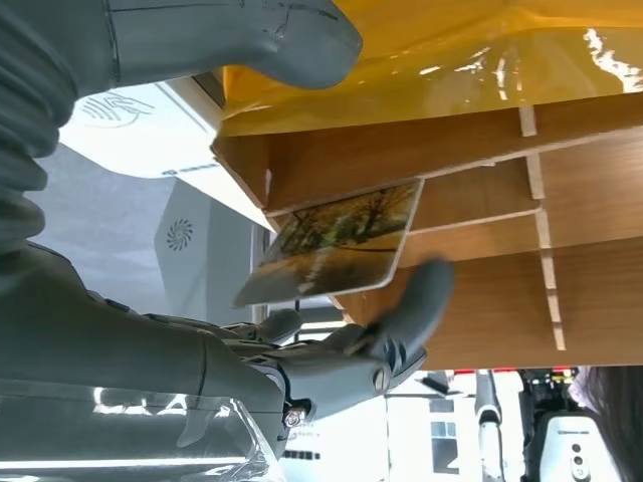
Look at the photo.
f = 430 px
[INFO] distance from camera to point x=54, y=212: 2416 millimetres
[INFO] estimated depth of the room key card located at x=340, y=242: 136 millimetres
[INFO] farther one between point x=241, y=130 and point x=564, y=74: point x=241, y=130
[INFO] point x=368, y=205 observed depth: 147 millimetres
